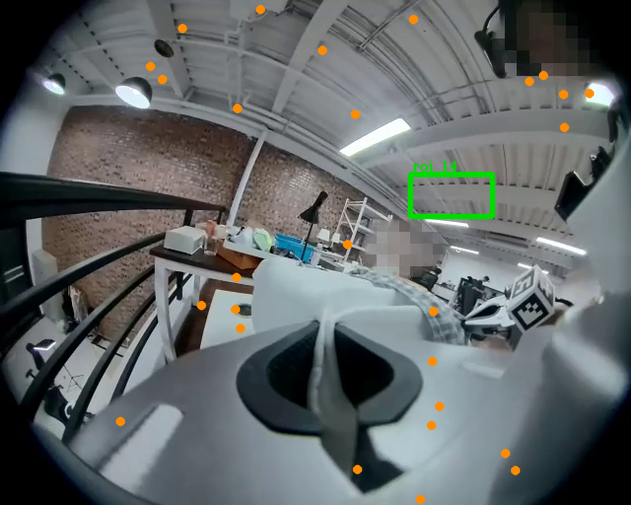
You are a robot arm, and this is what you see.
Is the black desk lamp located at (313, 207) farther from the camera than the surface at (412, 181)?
no
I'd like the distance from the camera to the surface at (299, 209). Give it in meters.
2.95
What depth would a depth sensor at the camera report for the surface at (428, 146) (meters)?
1.51
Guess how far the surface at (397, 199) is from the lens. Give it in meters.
3.62
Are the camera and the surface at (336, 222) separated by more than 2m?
yes
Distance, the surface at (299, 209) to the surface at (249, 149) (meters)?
1.50
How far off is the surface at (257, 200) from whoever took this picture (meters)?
2.57
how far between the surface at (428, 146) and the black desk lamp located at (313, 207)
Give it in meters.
1.97
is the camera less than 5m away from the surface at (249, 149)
yes
